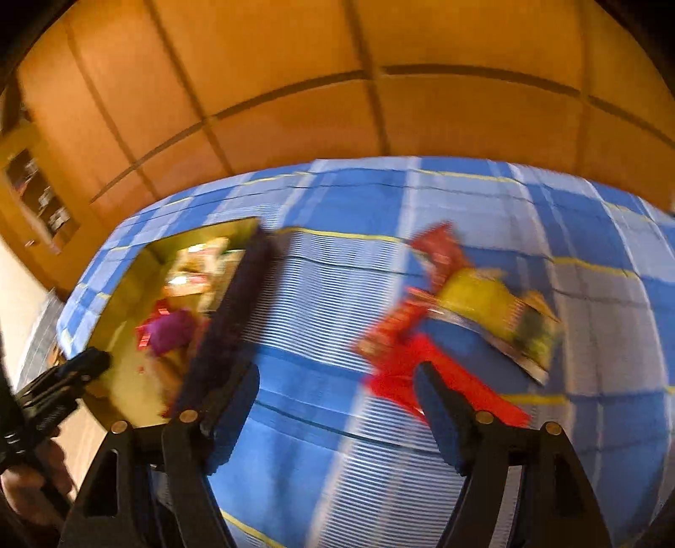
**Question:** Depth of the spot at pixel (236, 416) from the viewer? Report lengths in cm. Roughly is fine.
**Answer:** 8 cm

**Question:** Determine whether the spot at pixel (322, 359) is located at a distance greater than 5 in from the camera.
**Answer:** yes

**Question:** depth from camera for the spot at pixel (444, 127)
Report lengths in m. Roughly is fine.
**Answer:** 0.35 m

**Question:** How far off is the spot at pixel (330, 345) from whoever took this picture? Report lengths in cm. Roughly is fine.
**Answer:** 22 cm

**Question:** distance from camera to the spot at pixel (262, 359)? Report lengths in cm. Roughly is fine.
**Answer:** 22 cm

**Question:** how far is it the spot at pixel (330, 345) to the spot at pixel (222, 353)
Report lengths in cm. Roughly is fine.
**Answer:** 10 cm

